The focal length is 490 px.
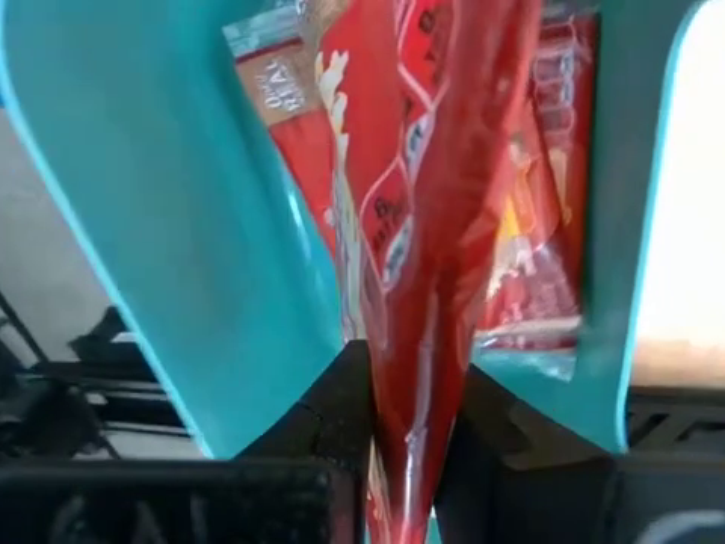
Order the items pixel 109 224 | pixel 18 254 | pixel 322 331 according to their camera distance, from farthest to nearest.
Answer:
1. pixel 18 254
2. pixel 322 331
3. pixel 109 224

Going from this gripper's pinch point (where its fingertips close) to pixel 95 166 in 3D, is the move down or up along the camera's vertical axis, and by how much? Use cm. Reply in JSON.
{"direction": "up", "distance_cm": 5.5}

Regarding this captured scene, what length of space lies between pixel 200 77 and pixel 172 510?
0.20 m

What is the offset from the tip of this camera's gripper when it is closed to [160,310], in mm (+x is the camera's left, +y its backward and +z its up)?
(87, -86, 3)

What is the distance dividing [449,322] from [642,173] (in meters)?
0.12

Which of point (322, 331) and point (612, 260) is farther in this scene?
point (322, 331)

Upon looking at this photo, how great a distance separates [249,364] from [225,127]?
0.12 m

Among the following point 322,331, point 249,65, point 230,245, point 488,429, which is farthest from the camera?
point 322,331

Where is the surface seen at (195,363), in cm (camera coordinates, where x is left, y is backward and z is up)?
(7.4, -21.4, -4.0)

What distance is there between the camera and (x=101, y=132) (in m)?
0.17

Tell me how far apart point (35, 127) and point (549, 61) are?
6.93 inches

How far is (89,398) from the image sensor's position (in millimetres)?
440

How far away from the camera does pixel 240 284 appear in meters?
0.24

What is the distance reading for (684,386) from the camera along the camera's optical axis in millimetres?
298

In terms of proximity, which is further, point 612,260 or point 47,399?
point 47,399

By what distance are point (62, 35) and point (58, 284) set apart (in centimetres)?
171.8

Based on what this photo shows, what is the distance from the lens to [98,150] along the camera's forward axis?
16.5 cm

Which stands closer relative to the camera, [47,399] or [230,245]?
[230,245]

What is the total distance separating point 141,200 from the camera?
18.3 centimetres

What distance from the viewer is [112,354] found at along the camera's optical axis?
16.34 inches

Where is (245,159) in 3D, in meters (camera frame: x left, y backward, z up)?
(0.056, -0.234, 0.054)

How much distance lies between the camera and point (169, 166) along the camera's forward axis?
19.7 cm

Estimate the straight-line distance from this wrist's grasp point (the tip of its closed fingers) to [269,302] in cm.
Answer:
16.8

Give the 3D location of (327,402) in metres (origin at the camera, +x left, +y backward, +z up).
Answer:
(0.005, -0.073, -0.019)

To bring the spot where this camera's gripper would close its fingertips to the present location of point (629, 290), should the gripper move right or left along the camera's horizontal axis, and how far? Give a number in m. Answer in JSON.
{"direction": "right", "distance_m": 0.090}

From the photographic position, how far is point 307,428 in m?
0.07
